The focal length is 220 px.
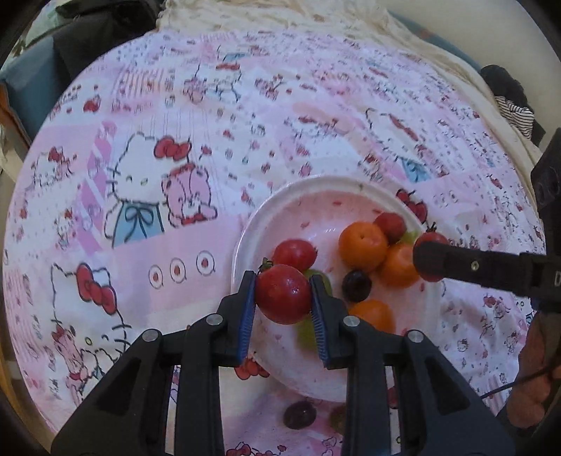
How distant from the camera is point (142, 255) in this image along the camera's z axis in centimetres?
14.5

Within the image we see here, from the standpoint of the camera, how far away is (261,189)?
0.629 feet

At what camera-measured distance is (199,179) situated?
177 mm

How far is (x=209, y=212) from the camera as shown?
16.8cm

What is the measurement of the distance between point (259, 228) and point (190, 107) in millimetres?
187

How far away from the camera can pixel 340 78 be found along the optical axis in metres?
0.31

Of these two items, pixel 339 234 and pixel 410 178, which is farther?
pixel 410 178

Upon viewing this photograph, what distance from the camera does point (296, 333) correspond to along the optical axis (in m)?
0.15

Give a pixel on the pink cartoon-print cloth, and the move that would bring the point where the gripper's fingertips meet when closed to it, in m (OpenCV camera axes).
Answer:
(175, 175), offset (-0.096, -0.080, 0.043)

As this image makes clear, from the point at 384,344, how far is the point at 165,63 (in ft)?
1.53

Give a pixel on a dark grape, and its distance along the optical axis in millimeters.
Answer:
(356, 286), 164 millimeters

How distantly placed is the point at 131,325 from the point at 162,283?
0.158 ft

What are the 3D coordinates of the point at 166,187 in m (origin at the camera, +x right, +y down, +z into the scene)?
(-0.101, -0.032, 0.167)

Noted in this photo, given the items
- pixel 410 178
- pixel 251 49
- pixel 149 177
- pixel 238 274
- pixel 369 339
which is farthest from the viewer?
pixel 251 49

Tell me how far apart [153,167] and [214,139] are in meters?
0.07

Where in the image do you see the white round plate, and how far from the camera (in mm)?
[245, 241], 158 mm

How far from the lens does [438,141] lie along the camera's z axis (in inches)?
11.19

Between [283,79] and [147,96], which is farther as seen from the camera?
[283,79]

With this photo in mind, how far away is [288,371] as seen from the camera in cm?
12.4

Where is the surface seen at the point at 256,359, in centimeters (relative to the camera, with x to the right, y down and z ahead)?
(-1.7, 8.8, 12.1)

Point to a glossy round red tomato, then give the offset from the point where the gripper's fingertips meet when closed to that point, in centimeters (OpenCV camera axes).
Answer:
(283,298), offset (0.1, 0.1, -2.9)
